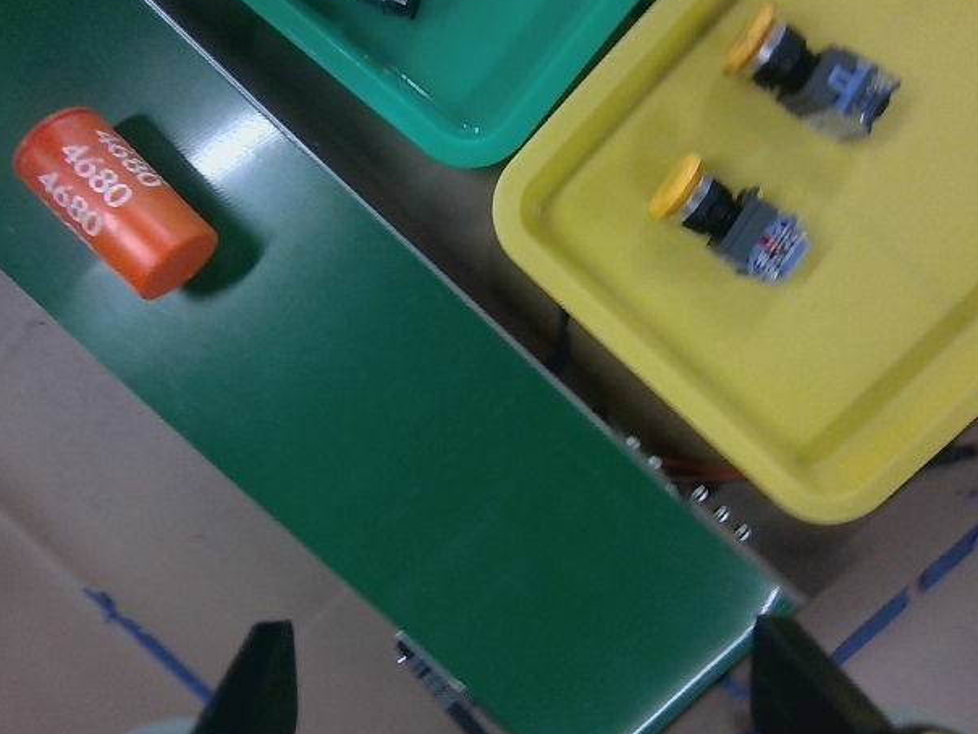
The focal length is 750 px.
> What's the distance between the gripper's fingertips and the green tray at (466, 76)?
12.9 in from the fingertips.
